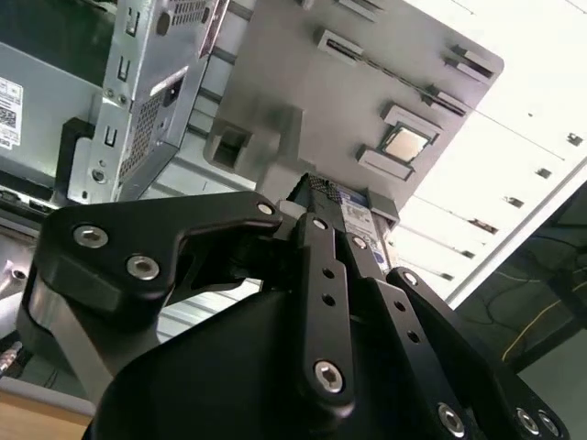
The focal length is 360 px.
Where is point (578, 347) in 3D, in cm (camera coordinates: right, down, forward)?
(126.2, 57.7, 158.4)

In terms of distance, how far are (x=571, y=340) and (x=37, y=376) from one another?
2.353 metres

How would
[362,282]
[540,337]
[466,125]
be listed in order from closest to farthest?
1. [362,282]
2. [466,125]
3. [540,337]

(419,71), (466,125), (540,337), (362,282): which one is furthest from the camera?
(540,337)

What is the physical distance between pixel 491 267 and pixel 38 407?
1.207 metres

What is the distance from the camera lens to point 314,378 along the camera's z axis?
6.4cm

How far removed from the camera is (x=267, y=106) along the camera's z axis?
343 millimetres

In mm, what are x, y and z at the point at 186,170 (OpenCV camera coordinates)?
(-113, -50, 390)

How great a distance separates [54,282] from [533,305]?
1897 mm

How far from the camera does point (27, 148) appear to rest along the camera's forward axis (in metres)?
0.212

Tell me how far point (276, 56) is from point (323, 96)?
0.055m

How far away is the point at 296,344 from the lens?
0.232 ft

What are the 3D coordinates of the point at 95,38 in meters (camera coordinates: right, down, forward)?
(-0.134, -0.123, 0.246)

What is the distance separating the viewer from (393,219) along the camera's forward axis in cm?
36.1

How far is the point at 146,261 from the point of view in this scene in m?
0.076

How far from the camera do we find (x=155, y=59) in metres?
0.186

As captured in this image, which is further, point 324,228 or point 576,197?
point 576,197

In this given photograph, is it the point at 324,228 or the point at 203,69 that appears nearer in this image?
the point at 324,228

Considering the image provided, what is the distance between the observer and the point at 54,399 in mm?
1046

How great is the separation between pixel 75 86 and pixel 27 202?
0.265ft

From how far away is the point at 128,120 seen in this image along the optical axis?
187 millimetres

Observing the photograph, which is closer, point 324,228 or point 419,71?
point 324,228

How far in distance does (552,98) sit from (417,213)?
165mm
